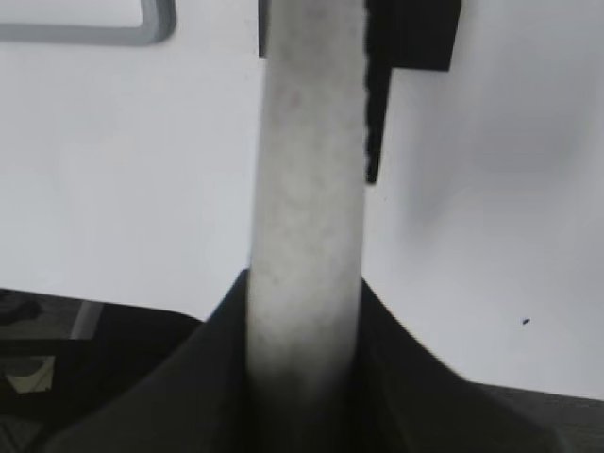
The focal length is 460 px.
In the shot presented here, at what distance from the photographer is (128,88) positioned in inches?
8.34

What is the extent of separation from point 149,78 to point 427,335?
0.199 metres

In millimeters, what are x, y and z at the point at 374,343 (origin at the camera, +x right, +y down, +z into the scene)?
(12, 24, 82)

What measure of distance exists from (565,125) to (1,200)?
0.284 m

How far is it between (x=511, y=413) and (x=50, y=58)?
0.739ft

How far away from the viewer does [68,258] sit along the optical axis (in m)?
0.273

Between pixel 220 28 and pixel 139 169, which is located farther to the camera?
pixel 139 169

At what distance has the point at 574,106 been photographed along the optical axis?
0.188 m

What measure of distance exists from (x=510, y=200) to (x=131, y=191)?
0.186 m

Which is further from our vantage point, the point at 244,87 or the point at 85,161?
the point at 85,161

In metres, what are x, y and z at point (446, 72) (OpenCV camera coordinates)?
(0.058, -0.056, 0.189)

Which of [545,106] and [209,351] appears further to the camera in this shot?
[545,106]

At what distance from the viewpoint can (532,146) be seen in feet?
0.655

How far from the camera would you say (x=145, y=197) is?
243 millimetres

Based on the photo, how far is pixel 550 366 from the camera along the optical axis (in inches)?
10.41

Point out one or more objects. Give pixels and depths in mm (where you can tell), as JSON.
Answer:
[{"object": "white knife handle", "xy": [308, 142]}, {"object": "knife stand", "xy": [416, 33], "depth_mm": 179}]

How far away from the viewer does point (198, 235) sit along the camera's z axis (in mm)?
251

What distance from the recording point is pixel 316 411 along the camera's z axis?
0.082 metres
